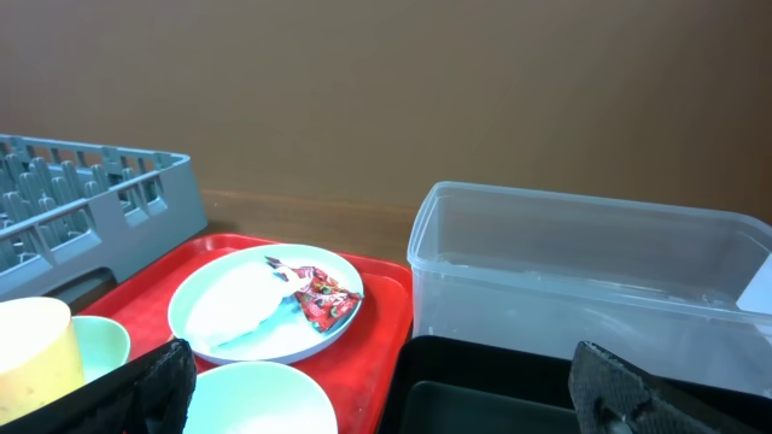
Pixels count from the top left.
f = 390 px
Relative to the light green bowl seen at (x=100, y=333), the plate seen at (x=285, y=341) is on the right in the image.
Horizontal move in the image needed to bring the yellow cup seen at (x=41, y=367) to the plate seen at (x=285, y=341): right.
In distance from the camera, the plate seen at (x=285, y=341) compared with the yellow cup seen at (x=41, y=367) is farther.
